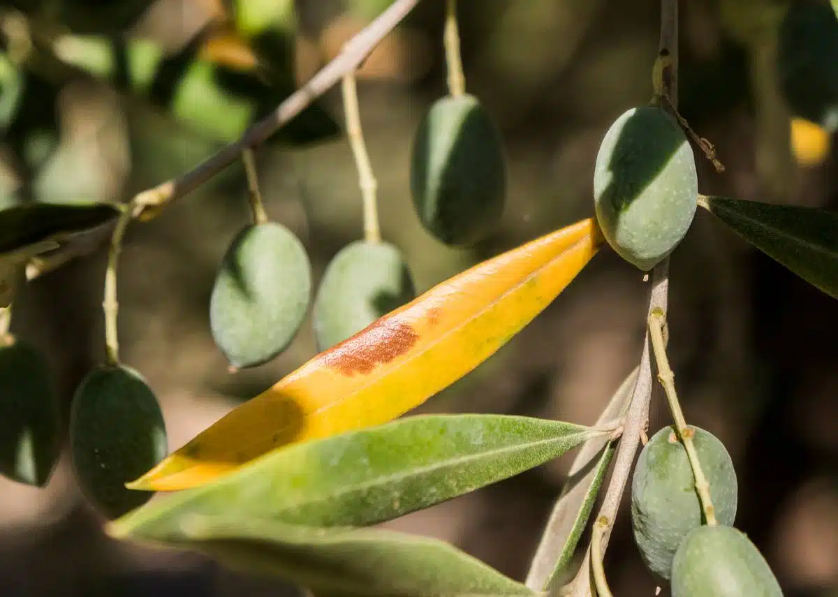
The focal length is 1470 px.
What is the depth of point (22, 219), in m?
0.196
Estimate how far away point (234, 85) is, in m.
0.255
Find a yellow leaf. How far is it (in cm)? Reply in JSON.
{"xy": [389, 359], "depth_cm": 18.5}
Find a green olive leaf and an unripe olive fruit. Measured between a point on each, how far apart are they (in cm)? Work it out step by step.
Green olive leaf: pixel (373, 471), depth ≈ 16.3 cm
Unripe olive fruit: pixel (645, 186), depth ≈ 17.8 cm
Gap across the image ≈ 4.6 cm
Depth gap = 17.8 - 16.3 = 1.5 cm
Distance = sqrt(gap across the image^2 + depth gap^2) = sqrt(4.6^2 + 1.5^2) = 4.8 cm
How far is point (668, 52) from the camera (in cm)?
19.2
